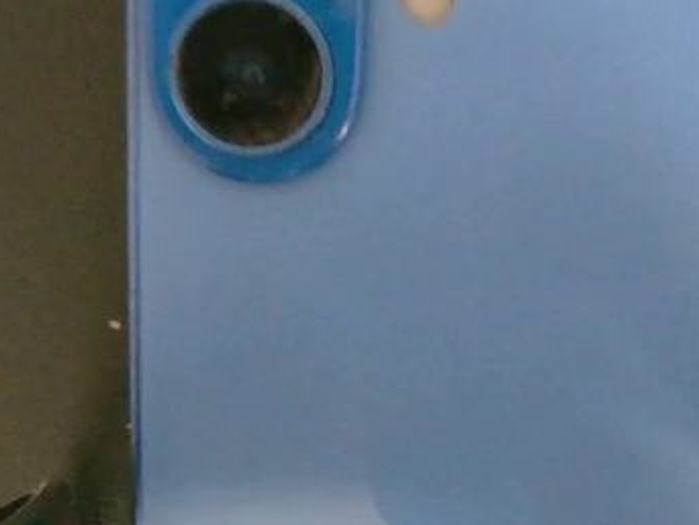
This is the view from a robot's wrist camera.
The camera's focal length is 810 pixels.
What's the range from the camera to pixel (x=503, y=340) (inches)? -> The depth is 3.6 inches.
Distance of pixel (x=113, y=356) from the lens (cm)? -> Maybe 10.1 centimetres.
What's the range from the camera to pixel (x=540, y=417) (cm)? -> The depth is 9.2 centimetres.
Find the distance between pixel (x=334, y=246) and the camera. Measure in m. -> Around 0.090 metres.
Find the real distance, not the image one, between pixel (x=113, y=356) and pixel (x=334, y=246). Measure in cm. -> They're about 3.1 centimetres apart.
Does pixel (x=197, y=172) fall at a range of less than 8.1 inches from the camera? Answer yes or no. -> Yes
